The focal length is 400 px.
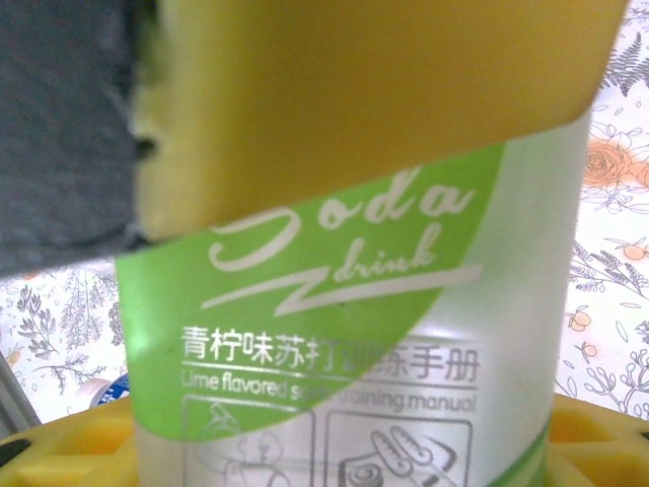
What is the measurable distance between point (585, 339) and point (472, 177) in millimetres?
255

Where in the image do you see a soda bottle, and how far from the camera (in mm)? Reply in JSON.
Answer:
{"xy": [356, 335], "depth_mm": 52}

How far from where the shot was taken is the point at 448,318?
0.052 metres

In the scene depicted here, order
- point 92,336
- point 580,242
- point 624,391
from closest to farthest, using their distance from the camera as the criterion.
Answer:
point 624,391 → point 580,242 → point 92,336

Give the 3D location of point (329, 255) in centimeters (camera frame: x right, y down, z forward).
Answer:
(0.0, 0.2, 5.1)

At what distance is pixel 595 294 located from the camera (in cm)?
25.8

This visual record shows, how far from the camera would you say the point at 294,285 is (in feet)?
0.171

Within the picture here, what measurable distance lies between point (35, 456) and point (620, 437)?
3.54 inches

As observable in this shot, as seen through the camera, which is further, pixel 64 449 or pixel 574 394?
pixel 574 394

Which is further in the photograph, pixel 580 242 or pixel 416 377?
pixel 580 242

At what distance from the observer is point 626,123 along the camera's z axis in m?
0.310

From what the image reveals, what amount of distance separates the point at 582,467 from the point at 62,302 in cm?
46.8

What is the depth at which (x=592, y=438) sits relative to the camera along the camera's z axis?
6.6 cm

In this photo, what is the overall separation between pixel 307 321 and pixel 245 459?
0.021m

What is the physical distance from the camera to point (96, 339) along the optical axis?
367mm

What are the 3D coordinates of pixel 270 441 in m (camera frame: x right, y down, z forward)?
(-0.008, 0.027, 0.054)

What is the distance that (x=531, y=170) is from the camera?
0.049m

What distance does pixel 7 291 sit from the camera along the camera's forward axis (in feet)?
1.444
